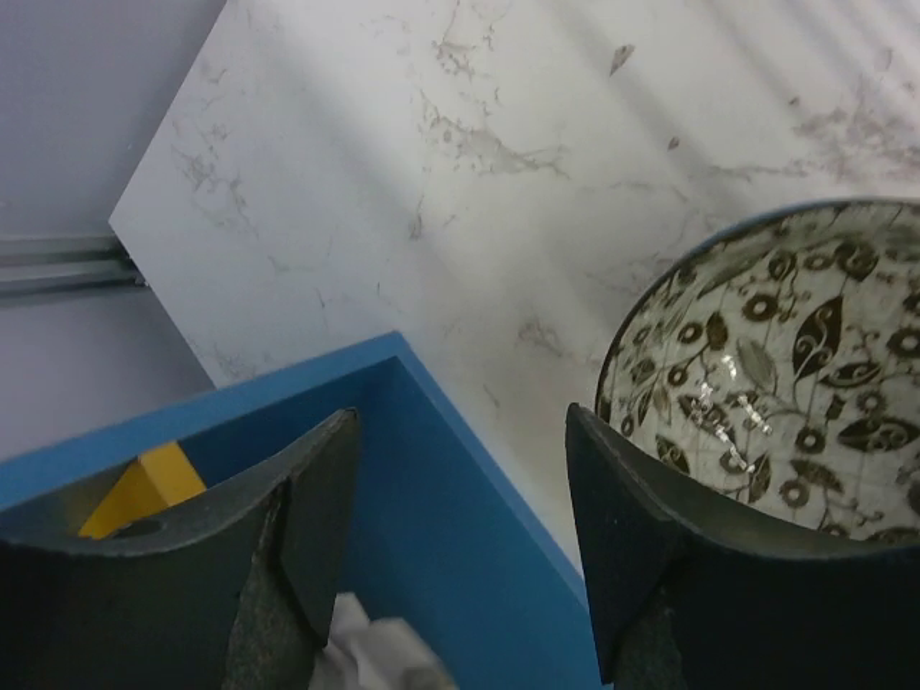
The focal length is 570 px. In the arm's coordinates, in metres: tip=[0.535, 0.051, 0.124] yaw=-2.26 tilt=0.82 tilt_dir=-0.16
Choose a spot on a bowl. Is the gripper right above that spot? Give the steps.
Bowl: pixel (762, 373)
Going straight down, the gripper lands at: (584, 348)
Gap right in the picture ≈ 0.068 m
Gap up in the picture ≈ 0.002 m
Picture right, in the arm's axes = (cos(yaw), sin(yaw)) = (cos(-2.26), sin(-2.26)) = (-0.636, -0.772)
Picture up, in the arm's axes = (-sin(yaw), cos(yaw)) = (0.772, -0.636)
Move = gap right × picture right + gap up × picture up = 0.068 × (-0.636, -0.772) + 0.002 × (0.772, -0.636) = (-0.042, -0.054) m
New position = tip + move = (0.535, 0.051) + (-0.042, -0.054) = (0.493, -0.003) m
Length of the move = √((-0.042)² + (-0.054)²) = 0.068 m
Lined up (within 0.02 m)? 0.068 ≥ 0.02, so no
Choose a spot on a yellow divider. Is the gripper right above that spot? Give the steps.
Yellow divider: pixel (161, 480)
Going straight down, the gripper lands at: (584, 348)
Gap right in the picture ≈ -0.075 m
Gap up in the picture ≈ -0.019 m
Picture right, in the arm's axes = (cos(yaw), sin(yaw)) = (cos(-2.26), sin(-2.26)) = (-0.636, -0.772)
Picture up, in the arm's axes = (-sin(yaw), cos(yaw)) = (0.772, -0.636)
Move = gap right × picture right + gap up × picture up = -0.075 × (-0.636, -0.772) + (-0.019) × (0.772, -0.636) = (0.033, 0.070) m
New position = tip + move = (0.535, 0.051) + (0.033, 0.070) = (0.568, 0.121) m
Length of the move = √(0.033² + 0.070²) = 0.077 m
Lined up (within 0.02 m)? 0.077 ≥ 0.02, so no
